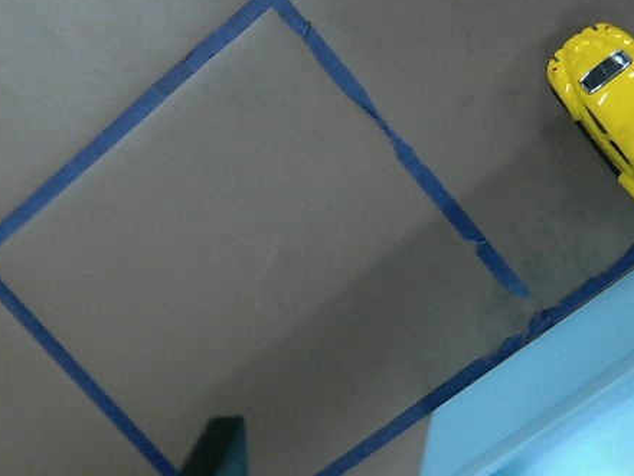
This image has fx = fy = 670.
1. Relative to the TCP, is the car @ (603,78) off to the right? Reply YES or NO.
YES
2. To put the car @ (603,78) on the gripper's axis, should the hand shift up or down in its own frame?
Up.
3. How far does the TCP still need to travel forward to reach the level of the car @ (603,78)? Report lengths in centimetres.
17.6 centimetres forward.
